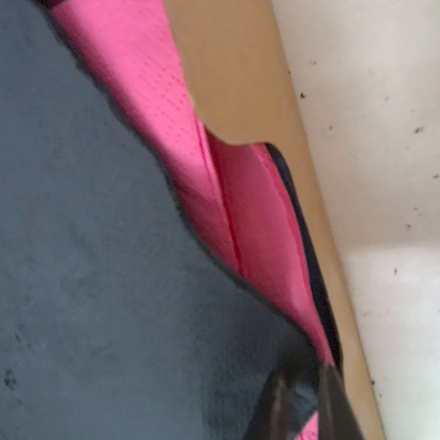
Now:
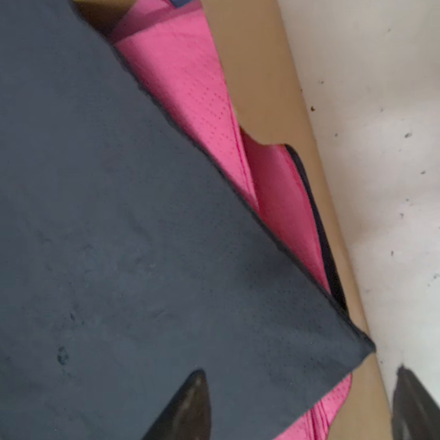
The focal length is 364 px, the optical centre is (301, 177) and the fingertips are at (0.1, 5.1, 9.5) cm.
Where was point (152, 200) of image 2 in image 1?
[100, 209]
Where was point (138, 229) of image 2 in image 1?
[81, 244]
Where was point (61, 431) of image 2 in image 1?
out of view
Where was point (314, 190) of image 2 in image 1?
[301, 197]
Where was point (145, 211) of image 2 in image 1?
[93, 222]
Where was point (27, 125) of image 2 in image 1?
out of view
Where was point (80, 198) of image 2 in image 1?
[18, 201]
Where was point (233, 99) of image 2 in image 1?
[192, 85]
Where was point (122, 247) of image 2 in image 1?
[64, 263]
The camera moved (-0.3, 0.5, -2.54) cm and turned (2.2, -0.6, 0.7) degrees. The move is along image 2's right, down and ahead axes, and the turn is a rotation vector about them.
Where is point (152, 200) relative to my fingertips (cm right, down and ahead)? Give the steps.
Same point in image 1: (100, 209)
Lens distortion: small
Without the rotation = (100, 209) rotated by (-2.2, 0.6, -0.7) degrees = (105, 225)
Shift in x = 105 - 152 = -47 px
Pixels from centre = 105 - 301 = -196 px
Depth = (focal length · move right - pixels from centre · move ahead) / shift = (364 · (-0.3) - (-196) · (-2.54)) / (-47) = (-109.2 - 497.84) / (-47) = -607.04 / (-47) = 12.9 cm
Right of the camera = (x - centre x) · depth / focal length = (152 - 301) · 12.9 / 364 = -5.3 cm
Down from the camera = (y - centre y) · depth / focal length = (200 - 177) · 12.9 / 364 = 0.8 cm
Offset = (right, down, depth) - fingertips = (-5.3, 0.8, 12.9) - (0.1, 5.1, 9.5) = (-5.4, -4.3, 3.4) cm
Between the fingers? no
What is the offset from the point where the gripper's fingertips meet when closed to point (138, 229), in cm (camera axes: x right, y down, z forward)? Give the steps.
Same point in image 1: (81, 244)
Lens distortion: small
Without the rotation = (81, 244) rotated by (-2.2, 0.6, -0.7) degrees = (85, 261)
Shift in x = 85 - 138 = -53 px
Pixels from centre = 85 - 301 = -216 px
Depth = (focal length · move right - pixels from centre · move ahead) / shift = (364 · (-0.3) - (-216) · (-2.54)) / (-53) = (-109.2 - 548.64) / (-53) = -657.84 / (-53) = 12.4 cm
Right of the camera = (x - centre x) · depth / focal length = (138 - 301) · 12.4 / 364 = -5.6 cm
Down from the camera = (y - centre y) · depth / focal length = (229 - 177) · 12.4 / 364 = 1.8 cm
Offset = (right, down, depth) - fingertips = (-5.6, 1.8, 12.4) - (0.1, 5.1, 9.5) = (-5.7, -3.3, 2.9) cm
Between the fingers? no
